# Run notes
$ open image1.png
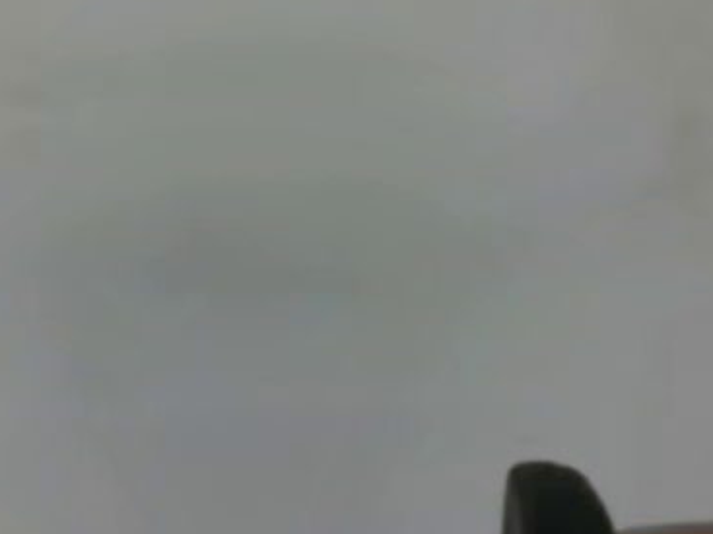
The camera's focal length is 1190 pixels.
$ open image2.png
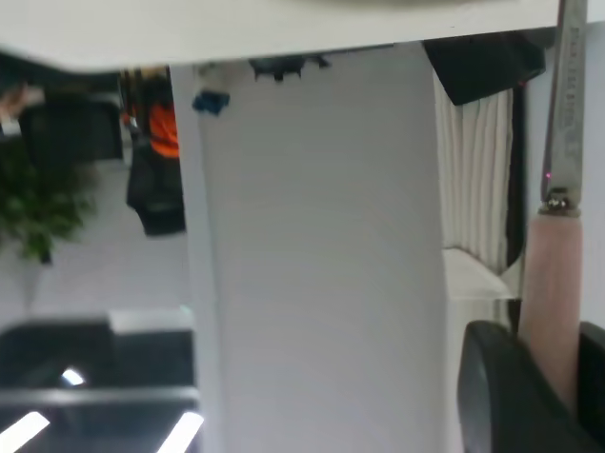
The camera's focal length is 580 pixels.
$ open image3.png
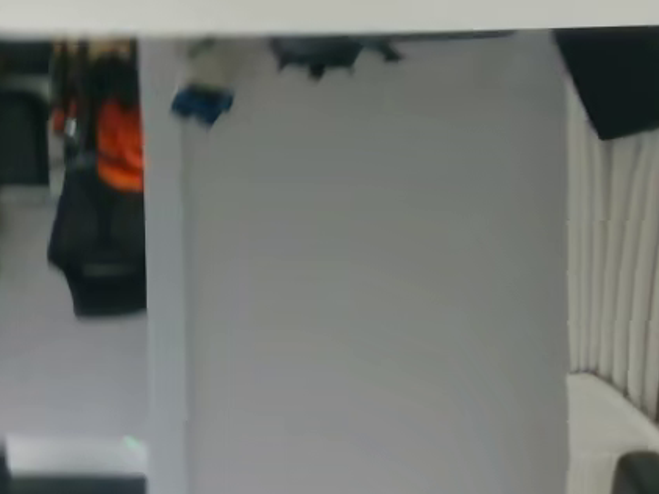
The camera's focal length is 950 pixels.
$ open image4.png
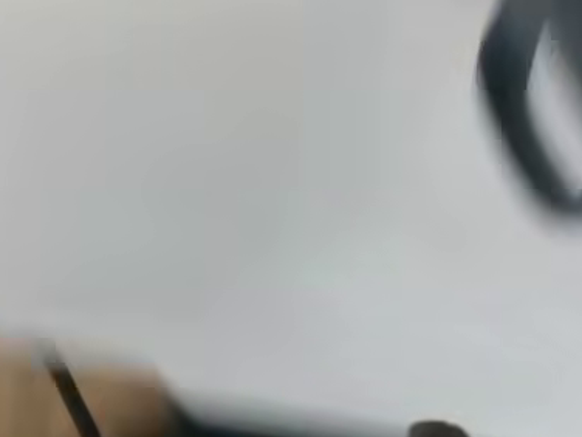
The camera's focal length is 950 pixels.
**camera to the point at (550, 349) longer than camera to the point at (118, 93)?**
yes

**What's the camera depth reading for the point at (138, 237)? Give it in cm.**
~33.3 cm

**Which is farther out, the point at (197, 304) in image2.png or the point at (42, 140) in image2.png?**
the point at (42, 140) in image2.png

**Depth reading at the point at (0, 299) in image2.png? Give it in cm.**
~607.6 cm

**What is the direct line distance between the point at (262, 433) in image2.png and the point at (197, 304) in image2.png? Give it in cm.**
~41.5 cm

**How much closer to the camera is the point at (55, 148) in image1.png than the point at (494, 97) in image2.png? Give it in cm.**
70.5 cm

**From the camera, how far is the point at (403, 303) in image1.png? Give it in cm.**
~49.3 cm

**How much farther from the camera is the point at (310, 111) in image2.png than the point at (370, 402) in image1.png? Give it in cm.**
101.7 cm

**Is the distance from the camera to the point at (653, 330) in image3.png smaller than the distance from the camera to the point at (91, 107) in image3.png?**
yes

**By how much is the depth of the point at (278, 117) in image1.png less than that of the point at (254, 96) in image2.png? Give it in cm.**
97.5 cm

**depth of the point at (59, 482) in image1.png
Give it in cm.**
~46.0 cm

